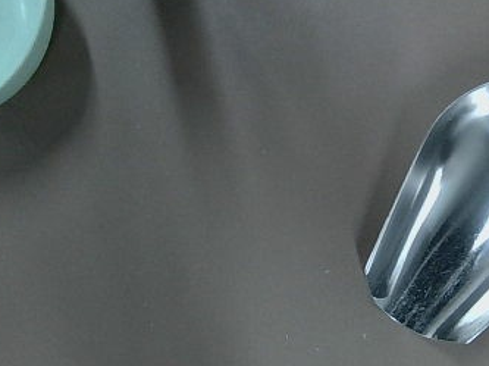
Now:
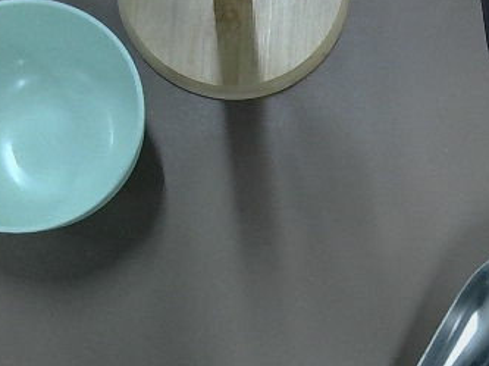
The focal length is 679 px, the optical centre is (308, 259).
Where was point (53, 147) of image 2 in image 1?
out of view
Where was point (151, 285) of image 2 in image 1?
[90, 175]
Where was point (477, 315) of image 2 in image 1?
[444, 170]
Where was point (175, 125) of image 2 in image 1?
out of view
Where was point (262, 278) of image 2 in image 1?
[208, 155]
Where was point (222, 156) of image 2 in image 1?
[151, 24]
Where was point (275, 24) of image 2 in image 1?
out of view
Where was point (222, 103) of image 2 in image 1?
out of view
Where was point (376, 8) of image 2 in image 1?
out of view
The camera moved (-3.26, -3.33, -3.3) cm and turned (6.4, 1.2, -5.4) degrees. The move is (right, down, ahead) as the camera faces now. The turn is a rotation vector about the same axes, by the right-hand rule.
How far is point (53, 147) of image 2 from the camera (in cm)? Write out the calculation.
Match in image 1: out of view, so can't triangulate
Estimated depth ≈ 42.3 cm
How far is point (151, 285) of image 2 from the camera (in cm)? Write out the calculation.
Match in image 1: (90, 175)
Lens distortion: small
Without the rotation = (90, 175) rotated by (-6.4, -1.2, 5.4) degrees = (82, 230)
Disparity in x = 82 − 151 = -69 px
Pixels from centre = 82 − 308 = -226 px
Depth = (focal length × move right − pixels from centre × move ahead) / disparity = (679 × (-3.26) − (-226) × (-3.3)) / (-69) = (-2213.54 − 745.8) / (-69) = -2959.34 / (-69) = 42.9 cm
